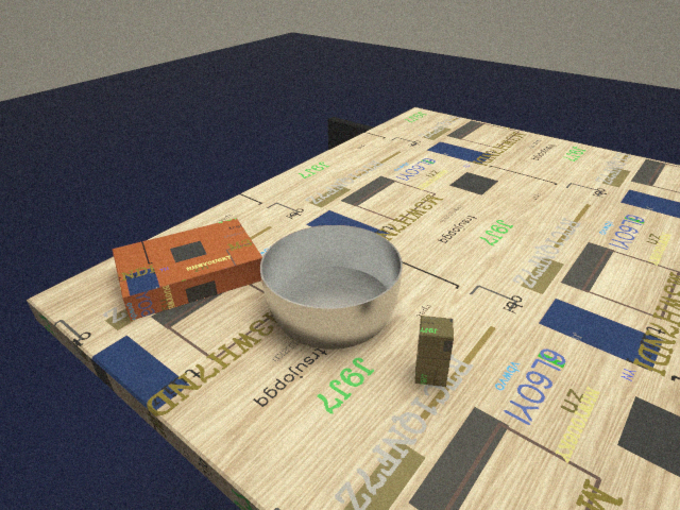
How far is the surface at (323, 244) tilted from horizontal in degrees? 84
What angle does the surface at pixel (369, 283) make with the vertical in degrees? 90
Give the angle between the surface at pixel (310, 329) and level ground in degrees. 82
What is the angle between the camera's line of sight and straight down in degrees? 55
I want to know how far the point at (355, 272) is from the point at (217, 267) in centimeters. 13.5
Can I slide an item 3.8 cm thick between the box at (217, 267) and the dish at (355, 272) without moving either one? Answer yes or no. no
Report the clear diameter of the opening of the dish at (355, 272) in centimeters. 12.1
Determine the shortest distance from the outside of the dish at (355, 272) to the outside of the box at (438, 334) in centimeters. 3.7
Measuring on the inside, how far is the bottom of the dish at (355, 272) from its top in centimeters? 4.6
